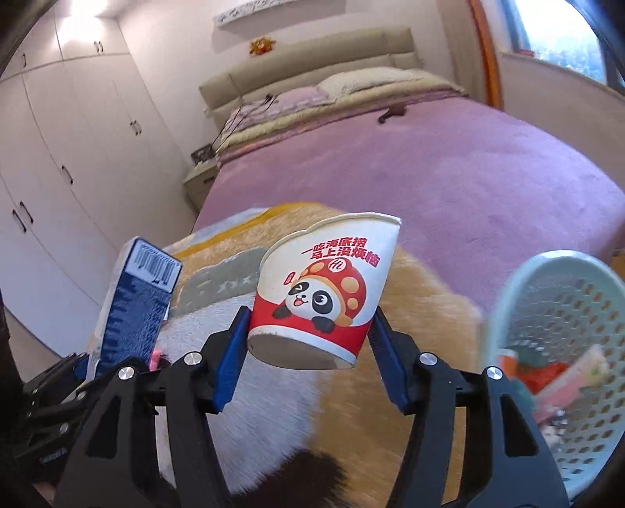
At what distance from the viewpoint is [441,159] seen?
65.7 cm

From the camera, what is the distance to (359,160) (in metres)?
0.81

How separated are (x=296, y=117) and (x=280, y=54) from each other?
78.1cm

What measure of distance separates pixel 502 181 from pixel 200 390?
2.526ft

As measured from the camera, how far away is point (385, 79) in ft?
3.98

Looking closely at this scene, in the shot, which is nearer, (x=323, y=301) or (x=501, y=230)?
(x=323, y=301)

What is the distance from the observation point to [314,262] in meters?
0.11

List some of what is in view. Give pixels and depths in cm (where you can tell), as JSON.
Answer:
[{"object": "carton", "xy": [137, 308], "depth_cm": 11.3}, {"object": "pale green perforated basket", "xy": [567, 351]}]

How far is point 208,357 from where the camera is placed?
0.256 ft

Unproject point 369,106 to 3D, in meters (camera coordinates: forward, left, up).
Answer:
(1.220, -0.340, 0.888)

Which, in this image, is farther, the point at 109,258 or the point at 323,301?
the point at 109,258

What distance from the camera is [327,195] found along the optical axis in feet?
2.29

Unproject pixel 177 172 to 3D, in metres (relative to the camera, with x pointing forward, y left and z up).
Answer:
(1.821, 1.212, 0.727)

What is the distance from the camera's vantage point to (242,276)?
0.26 m

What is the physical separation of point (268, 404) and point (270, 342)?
0.11 metres

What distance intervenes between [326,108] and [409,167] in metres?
0.84

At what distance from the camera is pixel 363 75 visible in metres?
1.24

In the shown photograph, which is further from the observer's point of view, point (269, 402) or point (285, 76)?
point (285, 76)
